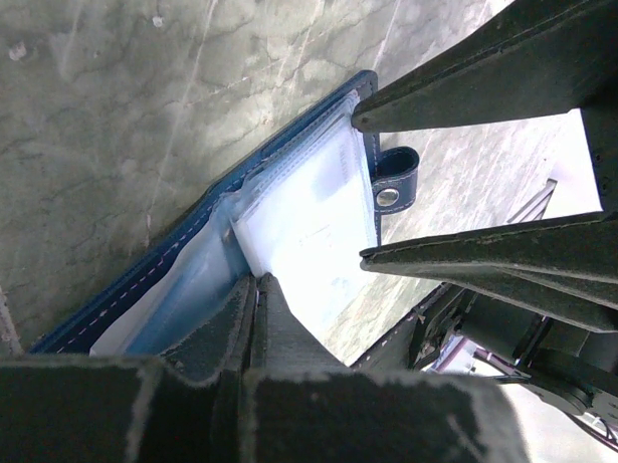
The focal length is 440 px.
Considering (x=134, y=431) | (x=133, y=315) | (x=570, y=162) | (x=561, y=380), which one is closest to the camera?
(x=134, y=431)

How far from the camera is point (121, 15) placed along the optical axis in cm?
8.3

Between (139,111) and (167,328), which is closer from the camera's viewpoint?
(139,111)

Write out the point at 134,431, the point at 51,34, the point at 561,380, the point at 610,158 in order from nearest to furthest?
the point at 134,431 < the point at 51,34 < the point at 610,158 < the point at 561,380

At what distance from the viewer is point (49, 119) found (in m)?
0.080

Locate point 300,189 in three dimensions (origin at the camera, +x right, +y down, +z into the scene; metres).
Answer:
(-0.003, -0.014, 0.140)

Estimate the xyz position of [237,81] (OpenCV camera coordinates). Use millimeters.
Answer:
(-19, -39, 113)

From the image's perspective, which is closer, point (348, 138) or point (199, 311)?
point (199, 311)

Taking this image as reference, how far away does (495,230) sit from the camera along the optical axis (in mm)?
110

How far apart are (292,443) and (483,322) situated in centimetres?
41.7

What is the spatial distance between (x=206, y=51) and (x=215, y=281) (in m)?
0.063

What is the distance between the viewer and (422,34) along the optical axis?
6.93 inches

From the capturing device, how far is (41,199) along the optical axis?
0.281ft

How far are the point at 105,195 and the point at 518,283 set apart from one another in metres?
0.120

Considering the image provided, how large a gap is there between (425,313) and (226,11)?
309 mm

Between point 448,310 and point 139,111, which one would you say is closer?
point 139,111

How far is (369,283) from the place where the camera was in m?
0.246

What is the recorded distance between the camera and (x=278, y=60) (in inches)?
4.77

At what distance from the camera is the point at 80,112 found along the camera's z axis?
85 millimetres

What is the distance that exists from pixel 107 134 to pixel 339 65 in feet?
0.268

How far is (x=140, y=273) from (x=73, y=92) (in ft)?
0.150

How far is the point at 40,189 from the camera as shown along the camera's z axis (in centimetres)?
8.5

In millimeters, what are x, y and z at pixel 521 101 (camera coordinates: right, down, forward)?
(67, -41, 141)
